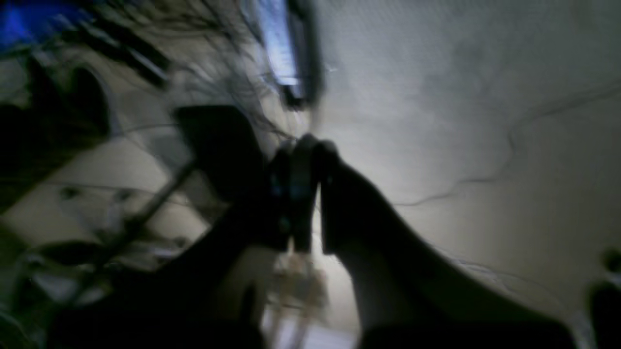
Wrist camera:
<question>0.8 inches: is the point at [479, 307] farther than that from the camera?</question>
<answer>yes</answer>
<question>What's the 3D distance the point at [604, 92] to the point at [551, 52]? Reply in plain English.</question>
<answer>Best guess: 1.8 inches.</answer>
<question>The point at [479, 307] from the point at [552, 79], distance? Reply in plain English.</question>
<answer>Roughly 7.9 inches.</answer>
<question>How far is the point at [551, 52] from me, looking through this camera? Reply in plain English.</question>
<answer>Looks like 6.5 inches.</answer>
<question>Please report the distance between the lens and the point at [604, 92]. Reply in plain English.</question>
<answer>About 6.7 inches.</answer>
